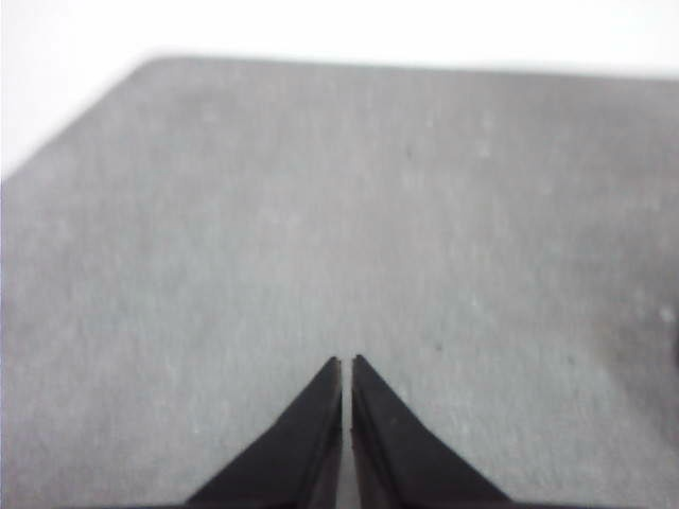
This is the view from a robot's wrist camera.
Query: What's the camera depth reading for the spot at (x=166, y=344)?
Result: Roughly 26.9 cm
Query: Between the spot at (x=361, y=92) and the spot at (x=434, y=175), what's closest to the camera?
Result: The spot at (x=434, y=175)
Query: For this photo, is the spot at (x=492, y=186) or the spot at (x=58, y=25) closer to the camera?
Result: The spot at (x=492, y=186)
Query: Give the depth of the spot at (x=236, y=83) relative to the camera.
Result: Roughly 60.4 cm
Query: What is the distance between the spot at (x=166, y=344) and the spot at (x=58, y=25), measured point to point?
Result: Roughly 60.1 cm
